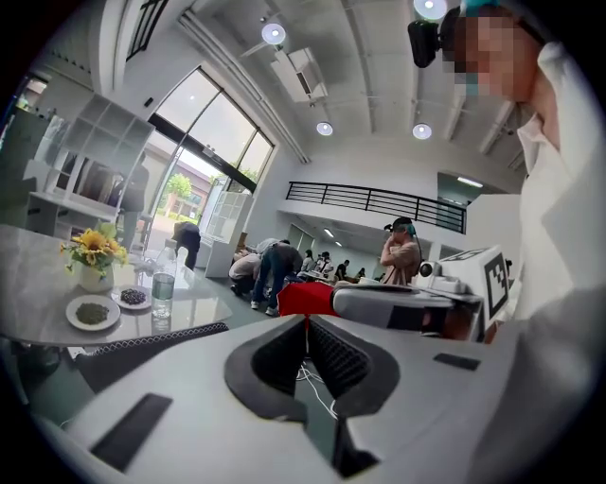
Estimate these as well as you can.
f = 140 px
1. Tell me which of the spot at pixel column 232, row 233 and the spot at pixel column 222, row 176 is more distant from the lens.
spot at pixel column 222, row 176
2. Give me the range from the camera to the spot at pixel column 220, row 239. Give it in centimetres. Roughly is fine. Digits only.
317
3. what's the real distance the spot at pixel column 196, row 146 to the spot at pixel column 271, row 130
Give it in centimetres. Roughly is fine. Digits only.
260
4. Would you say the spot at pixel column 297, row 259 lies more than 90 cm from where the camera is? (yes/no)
Yes
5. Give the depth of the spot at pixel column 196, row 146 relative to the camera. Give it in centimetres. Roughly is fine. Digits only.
267
